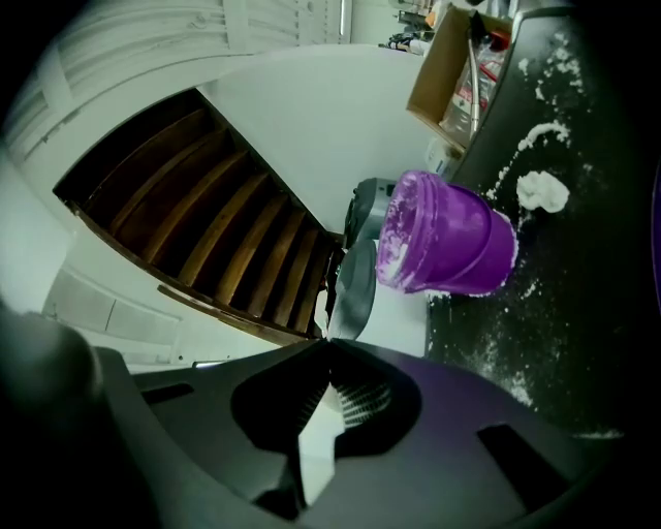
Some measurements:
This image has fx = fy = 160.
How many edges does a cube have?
Twelve edges
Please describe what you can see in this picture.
A wide-angle view past a dark gripper shows a purple bucket and white powdery clumps on a black work surface, with an open cardboard box of items nearby and a wooden staircase against white walls.
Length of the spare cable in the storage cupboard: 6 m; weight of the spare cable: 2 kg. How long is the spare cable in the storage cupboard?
The spare cable is 6 m long.
what depth is the tub at (443, 237) at
I need it in meters. Just the number.
0.129
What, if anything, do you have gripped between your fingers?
I can't see anything clearly held between my gripper's fingers.
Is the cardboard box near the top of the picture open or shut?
The cardboard box is open, with items visible inside it.
